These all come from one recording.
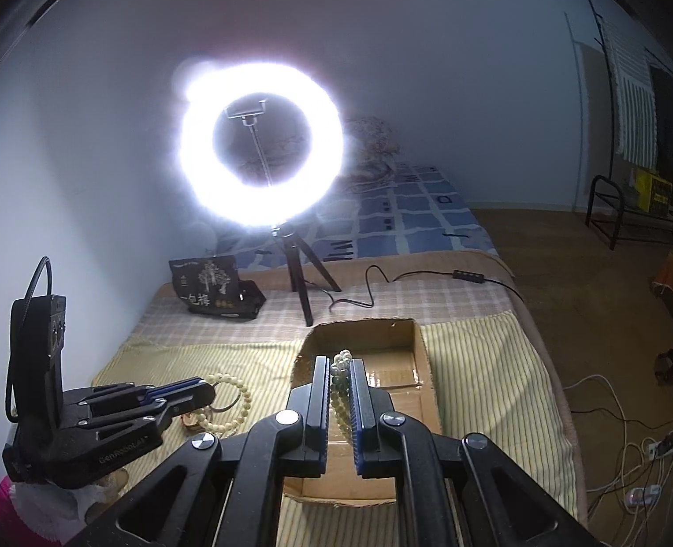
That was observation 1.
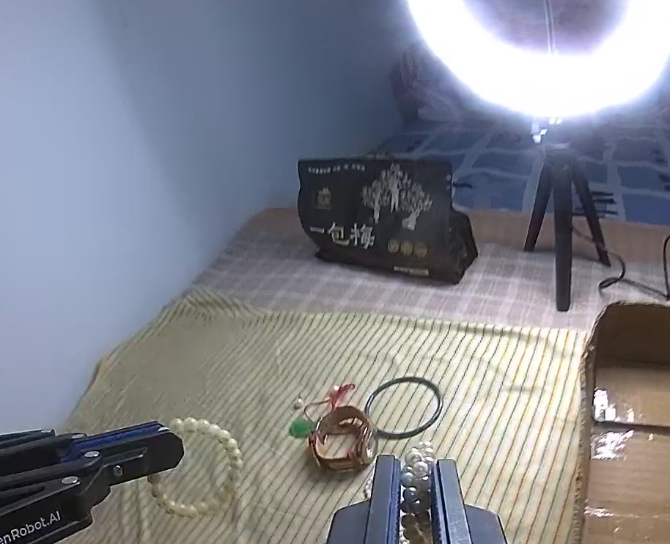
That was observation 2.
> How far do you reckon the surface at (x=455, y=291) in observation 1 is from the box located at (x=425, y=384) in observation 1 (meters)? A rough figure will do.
0.26 m
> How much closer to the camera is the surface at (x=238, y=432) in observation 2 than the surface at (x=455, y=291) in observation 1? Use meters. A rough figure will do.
0.10 m
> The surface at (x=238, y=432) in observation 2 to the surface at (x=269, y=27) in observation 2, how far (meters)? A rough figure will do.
0.74 m
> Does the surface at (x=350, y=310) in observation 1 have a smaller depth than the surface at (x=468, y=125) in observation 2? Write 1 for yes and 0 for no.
1
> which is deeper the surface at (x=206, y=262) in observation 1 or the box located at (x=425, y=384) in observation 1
The surface at (x=206, y=262) in observation 1
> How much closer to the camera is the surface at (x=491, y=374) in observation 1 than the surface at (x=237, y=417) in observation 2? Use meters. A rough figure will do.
0.10 m
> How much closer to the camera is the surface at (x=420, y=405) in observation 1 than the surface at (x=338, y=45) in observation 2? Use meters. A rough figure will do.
0.66 m
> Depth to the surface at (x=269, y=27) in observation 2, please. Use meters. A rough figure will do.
0.80 m
